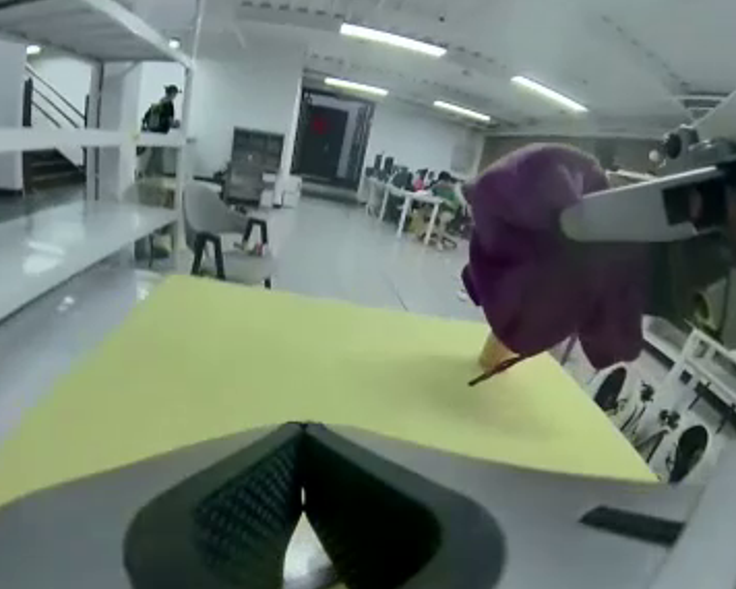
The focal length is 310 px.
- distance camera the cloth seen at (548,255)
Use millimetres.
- 180 millimetres
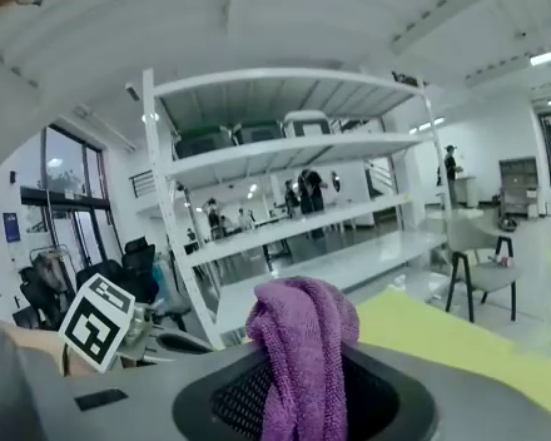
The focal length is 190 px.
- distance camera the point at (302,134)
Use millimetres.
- 1107 millimetres
